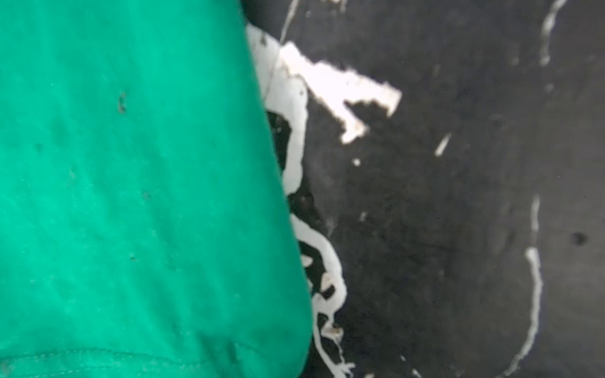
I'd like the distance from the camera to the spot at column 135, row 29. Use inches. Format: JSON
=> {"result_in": 2.6}
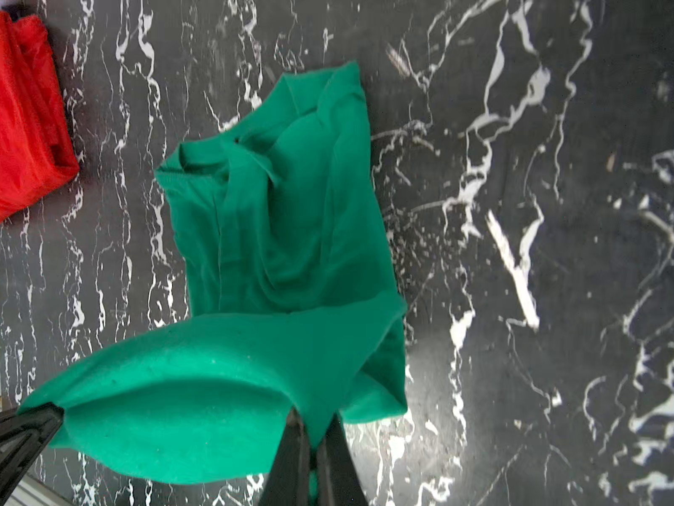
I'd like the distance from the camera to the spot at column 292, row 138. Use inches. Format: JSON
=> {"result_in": 9.5}
